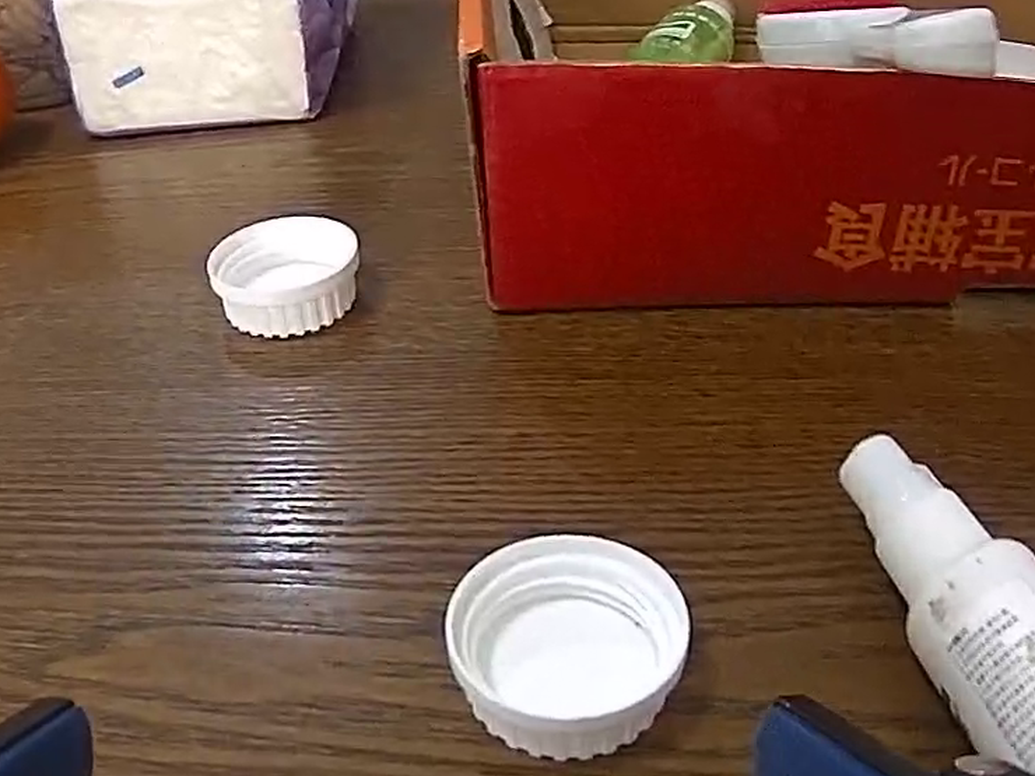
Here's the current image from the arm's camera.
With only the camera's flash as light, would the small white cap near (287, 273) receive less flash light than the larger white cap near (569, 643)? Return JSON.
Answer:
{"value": "yes"}
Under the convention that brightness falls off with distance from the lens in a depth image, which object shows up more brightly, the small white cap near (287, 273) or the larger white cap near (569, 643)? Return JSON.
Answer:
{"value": "the larger white cap"}
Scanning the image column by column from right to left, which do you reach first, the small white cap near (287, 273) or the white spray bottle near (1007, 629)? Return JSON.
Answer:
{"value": "the white spray bottle"}
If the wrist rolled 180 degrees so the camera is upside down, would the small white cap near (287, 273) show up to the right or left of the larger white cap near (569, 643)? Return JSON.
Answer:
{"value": "right"}
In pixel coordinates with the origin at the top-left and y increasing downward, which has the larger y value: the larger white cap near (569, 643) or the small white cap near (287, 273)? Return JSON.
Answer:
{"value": "the larger white cap"}
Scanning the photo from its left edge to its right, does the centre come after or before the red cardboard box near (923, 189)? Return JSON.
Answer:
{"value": "before"}
